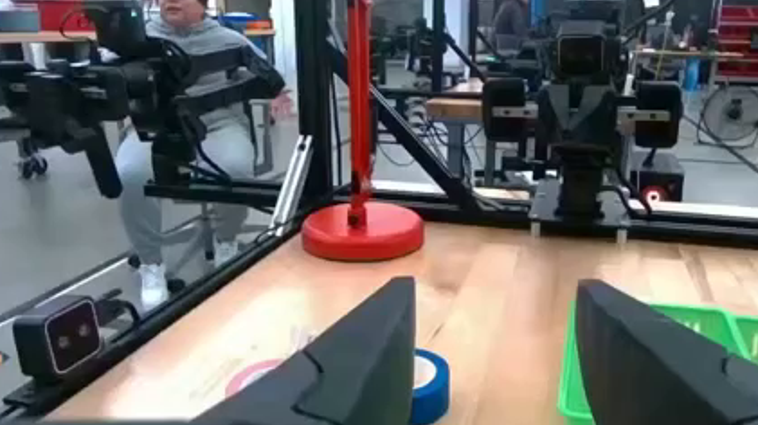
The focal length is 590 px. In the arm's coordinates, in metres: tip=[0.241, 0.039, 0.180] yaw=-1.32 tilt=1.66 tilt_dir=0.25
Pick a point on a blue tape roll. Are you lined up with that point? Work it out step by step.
Blue tape roll: at (431, 386)
Where the gripper would land if lowered straight down: below the image
Gap right in the image ≈ -0.020 m
Gap up in the image ≈ 0.245 m
Image right, in the arm's axes = (cos(yaw), sin(yaw)) = (cos(-1.32), sin(-1.32)) = (0.248, -0.969)
Image up, in the arm's axes = (-sin(yaw), cos(yaw)) = (0.969, 0.248)
Move = gap right × image right + gap up × image up = -0.020 × (0.248, -0.969) + 0.245 × (0.969, 0.248) = (0.232, 0.080) m
New position = tip + move = (0.241, 0.039) + (0.232, 0.080) = (0.473, 0.119) m
Distance to move = √(0.232² + 0.080²) = 0.245 m
Lined up (within 0.02 m)? 0.245 ≥ 0.02, so no
